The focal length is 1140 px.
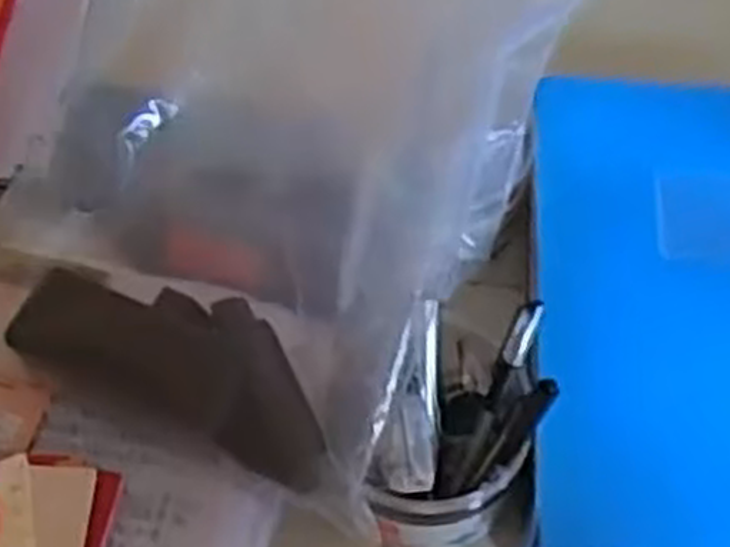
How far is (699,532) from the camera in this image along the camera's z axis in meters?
0.637

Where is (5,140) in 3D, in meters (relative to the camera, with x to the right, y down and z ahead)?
(-0.253, -0.093, 0.797)

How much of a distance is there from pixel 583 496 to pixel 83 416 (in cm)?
28.3

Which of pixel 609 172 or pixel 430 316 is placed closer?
pixel 430 316

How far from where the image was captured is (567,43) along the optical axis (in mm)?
898

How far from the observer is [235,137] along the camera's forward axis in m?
0.696

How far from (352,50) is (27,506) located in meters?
0.336

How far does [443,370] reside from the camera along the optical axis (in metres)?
0.664

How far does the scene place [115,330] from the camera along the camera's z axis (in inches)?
25.03

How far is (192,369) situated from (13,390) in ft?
0.363

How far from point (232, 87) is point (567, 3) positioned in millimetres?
206

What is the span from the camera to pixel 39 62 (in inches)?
33.07

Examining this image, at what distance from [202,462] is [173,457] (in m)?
0.016

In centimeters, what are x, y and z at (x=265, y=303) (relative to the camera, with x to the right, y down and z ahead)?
(-5.7, 1.7, 65.5)

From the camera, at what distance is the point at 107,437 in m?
0.637

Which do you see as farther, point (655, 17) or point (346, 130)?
point (655, 17)

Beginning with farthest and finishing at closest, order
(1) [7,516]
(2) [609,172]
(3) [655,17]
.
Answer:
(3) [655,17], (2) [609,172], (1) [7,516]

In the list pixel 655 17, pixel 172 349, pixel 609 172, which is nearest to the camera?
pixel 172 349

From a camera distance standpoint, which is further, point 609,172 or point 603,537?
point 609,172

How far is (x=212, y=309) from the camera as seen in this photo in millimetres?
642

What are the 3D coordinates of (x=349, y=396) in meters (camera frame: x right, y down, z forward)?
(-0.009, 0.070, 0.650)

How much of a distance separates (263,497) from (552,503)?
160 mm

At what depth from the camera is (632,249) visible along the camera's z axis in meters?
0.688
